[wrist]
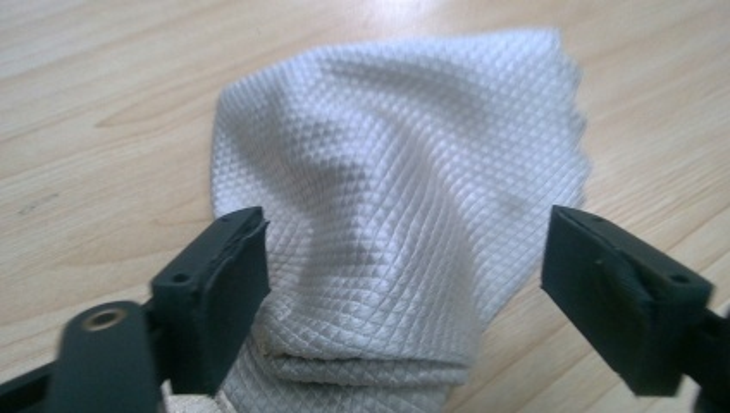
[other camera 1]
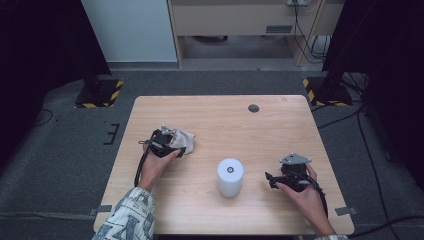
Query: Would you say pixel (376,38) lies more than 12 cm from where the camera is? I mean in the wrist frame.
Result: Yes
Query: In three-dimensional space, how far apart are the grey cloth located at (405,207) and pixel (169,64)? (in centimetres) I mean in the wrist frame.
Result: 13.8
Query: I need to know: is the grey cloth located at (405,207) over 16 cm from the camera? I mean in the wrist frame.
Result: No
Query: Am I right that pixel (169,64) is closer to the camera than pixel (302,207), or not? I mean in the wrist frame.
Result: No
